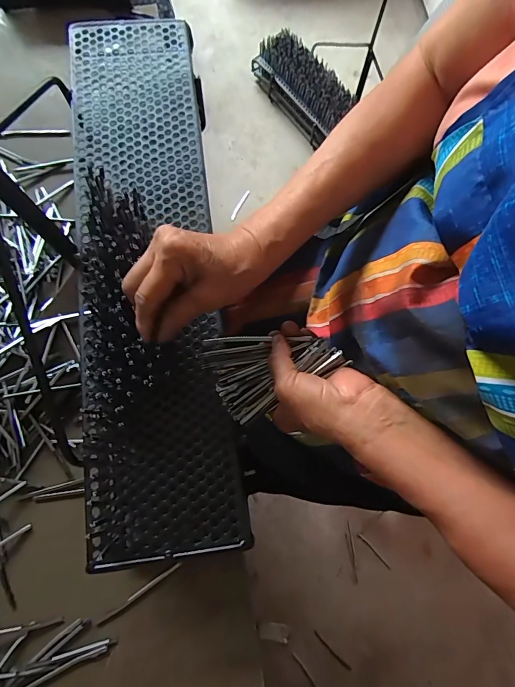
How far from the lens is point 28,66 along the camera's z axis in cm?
56.3

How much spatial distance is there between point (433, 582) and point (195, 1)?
1721 millimetres

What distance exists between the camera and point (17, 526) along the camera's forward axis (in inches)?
16.90

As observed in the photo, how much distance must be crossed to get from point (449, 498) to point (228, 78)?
137.7 centimetres

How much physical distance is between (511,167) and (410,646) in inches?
39.05

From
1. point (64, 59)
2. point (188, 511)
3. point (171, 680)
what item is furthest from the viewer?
point (64, 59)

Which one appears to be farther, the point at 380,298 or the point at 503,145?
the point at 380,298

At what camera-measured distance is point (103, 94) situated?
17.53 inches

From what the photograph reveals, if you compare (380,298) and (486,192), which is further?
(380,298)

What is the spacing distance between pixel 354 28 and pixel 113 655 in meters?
1.641

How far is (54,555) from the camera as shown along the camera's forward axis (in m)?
0.423

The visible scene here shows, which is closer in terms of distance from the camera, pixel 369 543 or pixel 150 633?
pixel 150 633

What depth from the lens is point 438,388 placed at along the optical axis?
0.898 feet

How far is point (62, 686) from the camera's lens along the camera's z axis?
39.4cm

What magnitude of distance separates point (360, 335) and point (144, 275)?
187 millimetres

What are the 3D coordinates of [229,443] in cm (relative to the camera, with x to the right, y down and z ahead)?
(-2.7, 9.6, 36.6)

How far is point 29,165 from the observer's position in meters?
0.525

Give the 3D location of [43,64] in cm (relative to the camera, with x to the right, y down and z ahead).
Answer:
(-31.8, -41.5, 56.9)

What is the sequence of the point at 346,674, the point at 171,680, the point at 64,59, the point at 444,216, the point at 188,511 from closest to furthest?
the point at 444,216 < the point at 188,511 < the point at 171,680 < the point at 64,59 < the point at 346,674

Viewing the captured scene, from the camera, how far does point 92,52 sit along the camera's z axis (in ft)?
1.534

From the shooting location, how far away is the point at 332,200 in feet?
1.056

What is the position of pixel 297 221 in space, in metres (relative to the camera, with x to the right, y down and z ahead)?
(0.033, -0.101, 0.315)

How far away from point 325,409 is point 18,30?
0.721 metres
